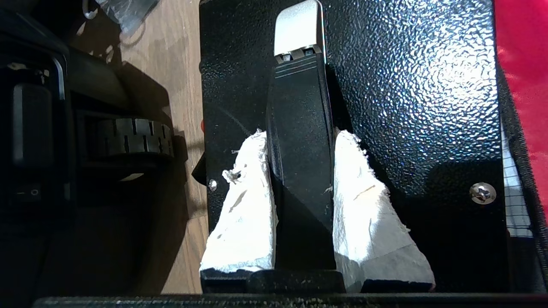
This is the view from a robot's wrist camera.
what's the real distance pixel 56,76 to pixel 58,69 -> 1.1 centimetres.
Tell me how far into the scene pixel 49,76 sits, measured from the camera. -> 32.7 centimetres.
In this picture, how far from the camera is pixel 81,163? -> 33.4 centimetres.
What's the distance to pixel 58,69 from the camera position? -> 33.5 centimetres.
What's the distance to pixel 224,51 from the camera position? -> 18.1 centimetres.
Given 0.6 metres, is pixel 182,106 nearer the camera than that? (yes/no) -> Yes.
